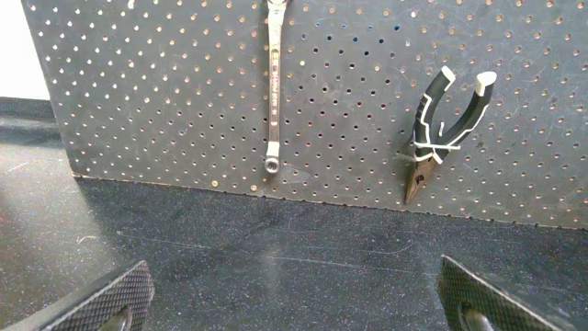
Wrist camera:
<question>The pegboard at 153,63: how far in front of the fingers, along the direction the hand points?
[1] 2.3 inches
[2] 5.0 inches
[3] 10.6 inches
[4] 22.8 inches</question>
<answer>[3] 10.6 inches</answer>
<question>how far is the pliers at 434,148 away from the gripper tips
[1] 19.0 inches
[2] 10.3 inches
[3] 3.0 inches
[4] 5.5 inches</question>
<answer>[2] 10.3 inches</answer>
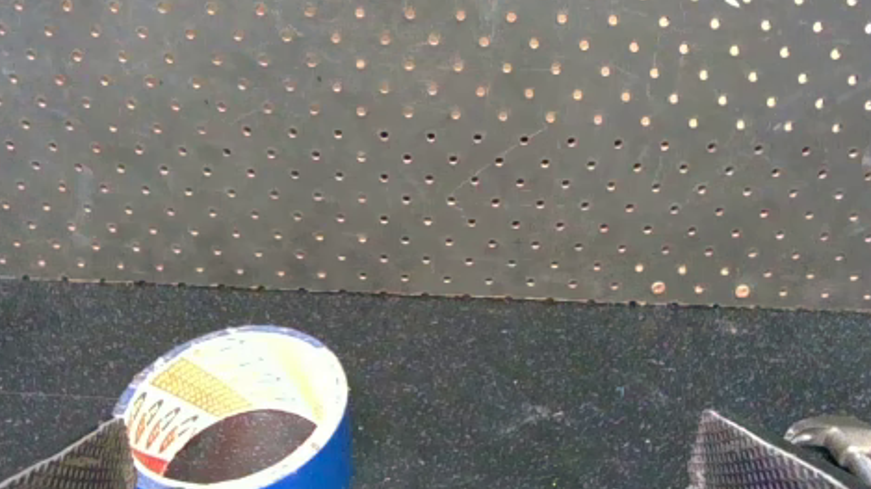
<question>The pegboard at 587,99: how far in front of the fingers, along the direction the hand points?
[1] 5.6 inches
[2] 9.6 inches</question>
<answer>[2] 9.6 inches</answer>
<question>how far is the hammer away from the gripper tips
[1] 5.1 inches
[2] 10.4 inches</question>
<answer>[2] 10.4 inches</answer>
